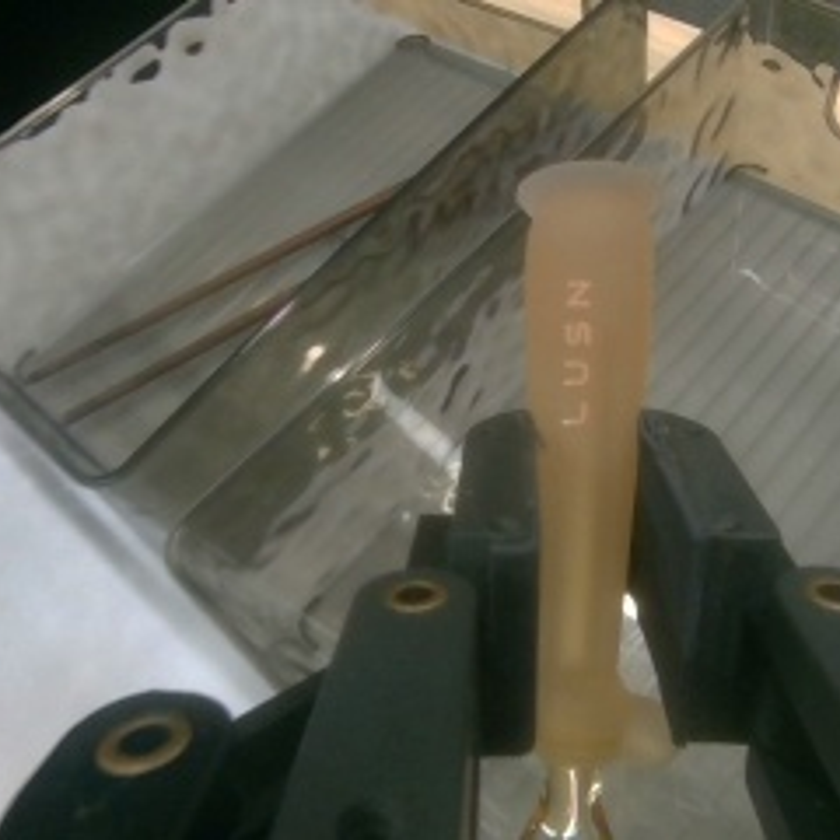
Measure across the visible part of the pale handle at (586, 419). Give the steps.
True size ~ 6.8 cm
Endpoints: (586, 162), (586, 761)
Size in pixels = 761 - 162 = 599 px
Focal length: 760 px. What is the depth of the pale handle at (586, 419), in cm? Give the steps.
Depth = focal length * true size / size in pixels = 760 * 6.8 / 599 = 8.6 cm
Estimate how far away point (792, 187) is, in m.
0.307
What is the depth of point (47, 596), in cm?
26.7
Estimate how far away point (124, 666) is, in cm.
25.0
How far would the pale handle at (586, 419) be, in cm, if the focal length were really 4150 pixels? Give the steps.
Depth = focal length * true size / size in pixels = 4150 * 6.8 / 599 = 47.1 cm
